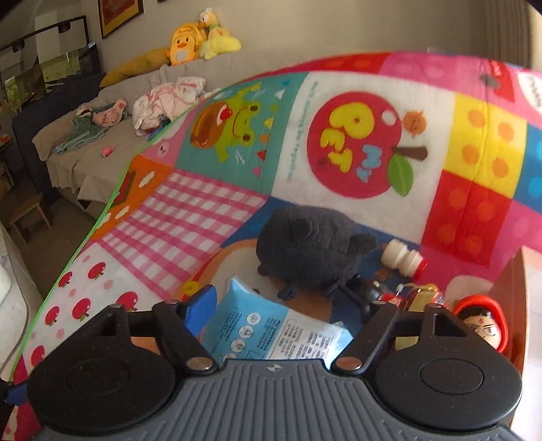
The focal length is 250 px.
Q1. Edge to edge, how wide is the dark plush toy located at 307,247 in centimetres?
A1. 7.7

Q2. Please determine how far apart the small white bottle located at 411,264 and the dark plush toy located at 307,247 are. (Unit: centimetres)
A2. 10.4

